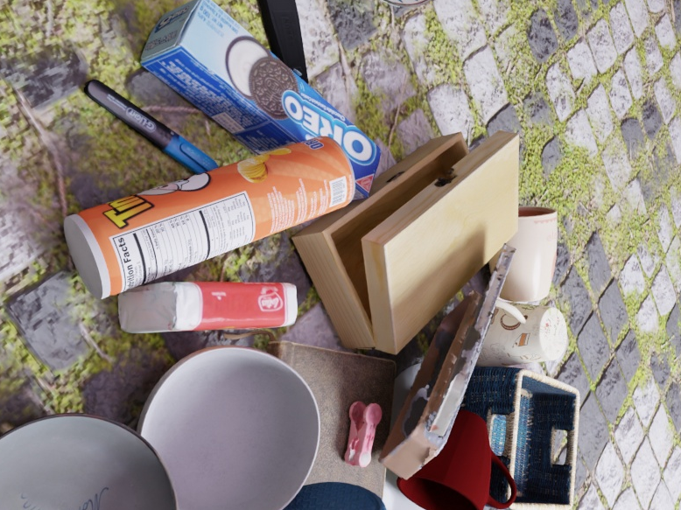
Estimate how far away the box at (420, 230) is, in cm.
80.1
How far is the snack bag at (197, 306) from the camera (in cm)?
61.7
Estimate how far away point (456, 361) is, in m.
0.739
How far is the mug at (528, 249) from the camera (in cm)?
96.9
